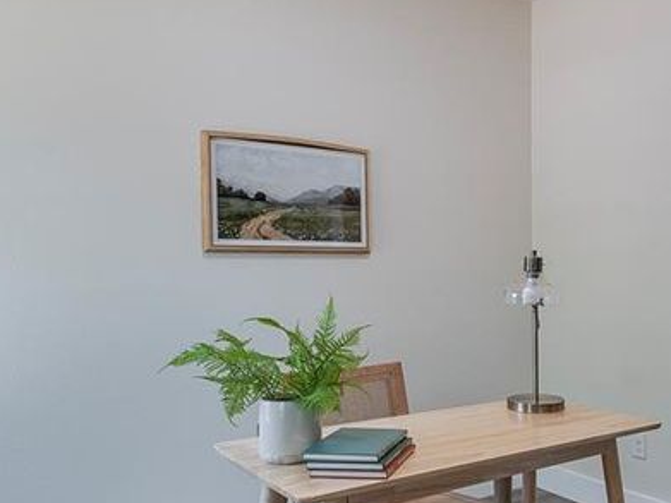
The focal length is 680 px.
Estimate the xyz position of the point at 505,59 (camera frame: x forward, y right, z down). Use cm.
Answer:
(382, 99, -110)

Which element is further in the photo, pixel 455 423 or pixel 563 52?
pixel 563 52

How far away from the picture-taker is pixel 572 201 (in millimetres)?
3577

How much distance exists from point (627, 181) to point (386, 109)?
4.12 feet

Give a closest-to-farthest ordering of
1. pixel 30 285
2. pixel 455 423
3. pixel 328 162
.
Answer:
pixel 455 423 < pixel 30 285 < pixel 328 162

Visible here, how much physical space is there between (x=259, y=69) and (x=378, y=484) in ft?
6.98

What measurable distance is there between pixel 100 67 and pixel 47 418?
133 cm

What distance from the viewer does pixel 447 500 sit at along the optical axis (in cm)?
220

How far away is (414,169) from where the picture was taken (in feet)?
11.5

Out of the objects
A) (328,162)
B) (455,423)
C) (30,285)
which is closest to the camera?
(455,423)

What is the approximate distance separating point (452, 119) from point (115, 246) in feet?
5.79

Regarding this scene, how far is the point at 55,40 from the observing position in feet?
9.31

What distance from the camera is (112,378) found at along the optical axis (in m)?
2.87

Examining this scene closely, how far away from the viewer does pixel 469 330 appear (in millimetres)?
3606

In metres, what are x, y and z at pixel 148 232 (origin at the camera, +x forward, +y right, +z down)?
(2.94, -0.70, -0.07)

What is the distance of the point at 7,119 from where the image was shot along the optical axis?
2.76 meters

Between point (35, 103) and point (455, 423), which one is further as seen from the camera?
point (35, 103)

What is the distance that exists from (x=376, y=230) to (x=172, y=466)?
4.48 feet

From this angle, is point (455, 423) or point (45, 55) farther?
point (45, 55)

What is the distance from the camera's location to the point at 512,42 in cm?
384

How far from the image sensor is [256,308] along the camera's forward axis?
3.11m

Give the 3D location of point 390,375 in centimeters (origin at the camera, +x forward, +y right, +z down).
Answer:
(245, 21, 45)

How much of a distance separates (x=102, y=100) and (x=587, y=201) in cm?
230
